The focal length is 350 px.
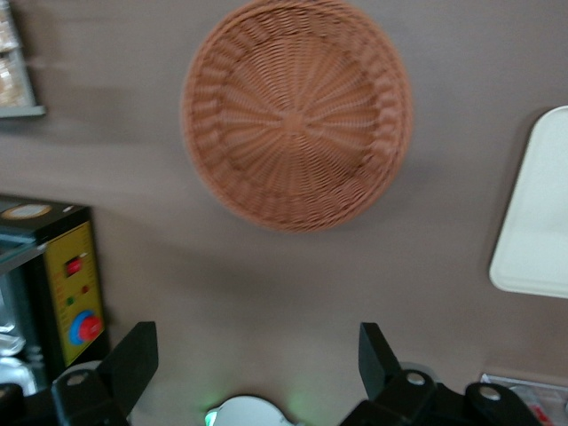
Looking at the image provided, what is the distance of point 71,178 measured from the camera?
575 mm

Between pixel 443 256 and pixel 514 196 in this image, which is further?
pixel 443 256

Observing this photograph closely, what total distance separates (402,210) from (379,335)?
15.71 inches

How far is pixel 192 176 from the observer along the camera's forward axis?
540mm

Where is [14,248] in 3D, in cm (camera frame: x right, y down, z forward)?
(-37.4, 4.3, 47.1)

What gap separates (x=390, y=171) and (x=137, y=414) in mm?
746

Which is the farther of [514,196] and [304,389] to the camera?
[304,389]

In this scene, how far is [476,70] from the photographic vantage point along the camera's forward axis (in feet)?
1.41

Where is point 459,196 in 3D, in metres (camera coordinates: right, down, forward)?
(0.245, -0.030, 0.485)

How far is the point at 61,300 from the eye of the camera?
53.6 cm

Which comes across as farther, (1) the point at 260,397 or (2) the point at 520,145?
(1) the point at 260,397

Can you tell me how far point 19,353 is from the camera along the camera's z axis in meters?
0.58

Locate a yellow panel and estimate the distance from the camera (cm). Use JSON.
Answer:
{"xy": [71, 284], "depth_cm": 55.5}

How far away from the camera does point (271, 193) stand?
0.52 m

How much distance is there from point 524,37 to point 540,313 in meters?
0.40

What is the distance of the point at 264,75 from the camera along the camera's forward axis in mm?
463

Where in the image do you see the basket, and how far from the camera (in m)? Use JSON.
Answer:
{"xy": [296, 111], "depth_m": 0.471}

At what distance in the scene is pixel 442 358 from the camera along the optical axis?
58.3 cm

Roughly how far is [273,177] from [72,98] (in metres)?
0.34
